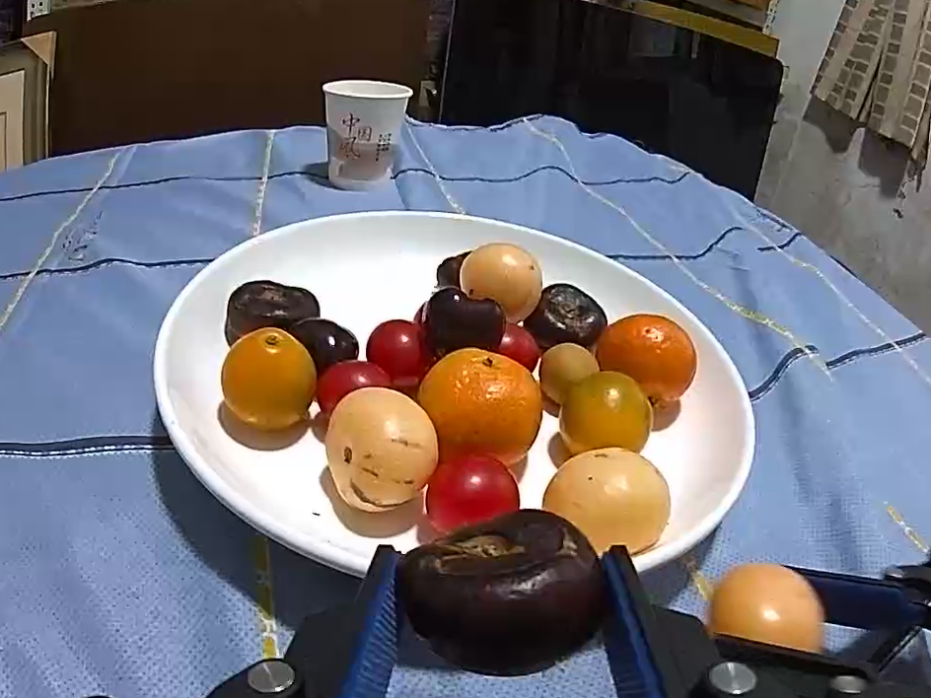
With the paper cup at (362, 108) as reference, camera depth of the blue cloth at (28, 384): closer.
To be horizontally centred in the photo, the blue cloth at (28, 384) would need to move right.
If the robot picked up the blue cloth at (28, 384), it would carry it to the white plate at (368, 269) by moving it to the right in the frame.
